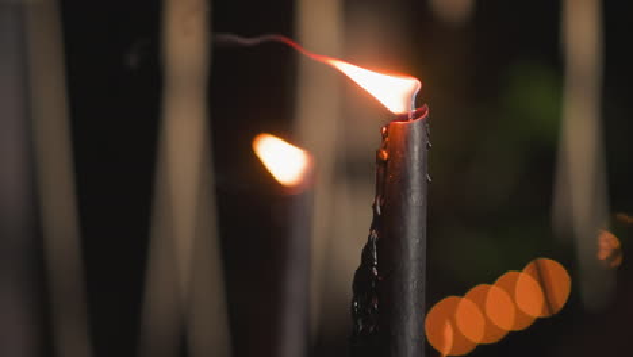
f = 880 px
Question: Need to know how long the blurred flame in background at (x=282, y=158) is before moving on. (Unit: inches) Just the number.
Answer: 1.3

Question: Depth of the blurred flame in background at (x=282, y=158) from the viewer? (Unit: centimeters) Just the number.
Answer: 46.8

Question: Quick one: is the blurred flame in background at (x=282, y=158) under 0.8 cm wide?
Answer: No

